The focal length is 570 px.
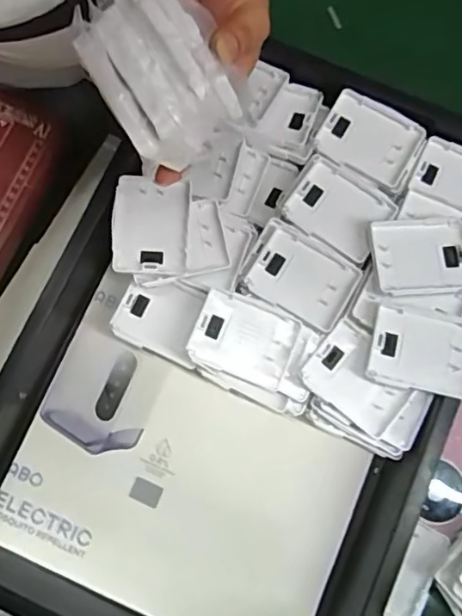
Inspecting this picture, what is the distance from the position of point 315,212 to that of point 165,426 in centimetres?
24.5

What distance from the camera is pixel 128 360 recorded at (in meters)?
0.550

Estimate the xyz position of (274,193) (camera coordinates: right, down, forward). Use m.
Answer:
(0.043, -0.116, 0.569)

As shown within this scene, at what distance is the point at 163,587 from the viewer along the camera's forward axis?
51.2 centimetres

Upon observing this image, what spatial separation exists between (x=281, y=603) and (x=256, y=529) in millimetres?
65

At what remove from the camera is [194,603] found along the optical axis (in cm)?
51.2

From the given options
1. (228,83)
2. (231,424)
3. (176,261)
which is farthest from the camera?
(231,424)

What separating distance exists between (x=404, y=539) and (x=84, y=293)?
359mm

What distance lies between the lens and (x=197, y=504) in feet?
1.755

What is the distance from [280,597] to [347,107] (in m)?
0.459

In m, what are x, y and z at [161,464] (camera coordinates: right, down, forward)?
(-0.066, 0.147, 0.536)

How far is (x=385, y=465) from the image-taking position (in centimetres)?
53.5

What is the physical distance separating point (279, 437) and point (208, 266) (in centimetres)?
17.8

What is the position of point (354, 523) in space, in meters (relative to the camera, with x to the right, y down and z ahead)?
(0.111, 0.195, 0.524)

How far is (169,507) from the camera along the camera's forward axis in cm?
53.1

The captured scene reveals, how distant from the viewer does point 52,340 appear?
53.1 centimetres

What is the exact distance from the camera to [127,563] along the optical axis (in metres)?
0.515

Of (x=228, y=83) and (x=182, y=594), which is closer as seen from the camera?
(x=228, y=83)

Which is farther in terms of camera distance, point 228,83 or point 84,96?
point 84,96

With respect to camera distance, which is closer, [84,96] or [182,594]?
[182,594]

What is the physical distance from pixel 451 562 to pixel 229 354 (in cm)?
25.7

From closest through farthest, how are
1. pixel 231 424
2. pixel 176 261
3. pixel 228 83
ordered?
pixel 228 83 < pixel 176 261 < pixel 231 424

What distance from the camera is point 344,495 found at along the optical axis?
542mm
